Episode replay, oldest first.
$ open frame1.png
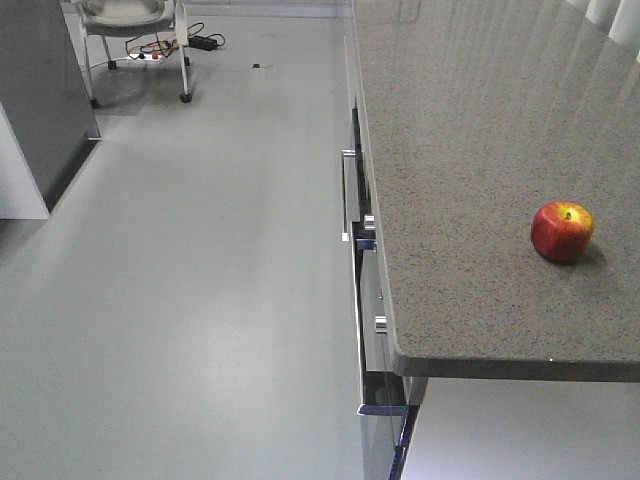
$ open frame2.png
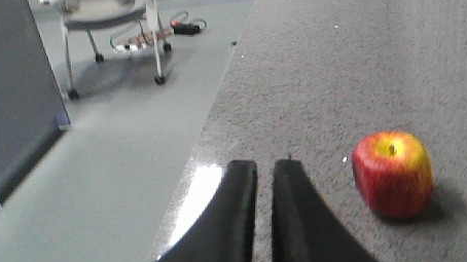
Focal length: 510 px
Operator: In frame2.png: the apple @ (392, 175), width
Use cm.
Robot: ~6.6 centimeters
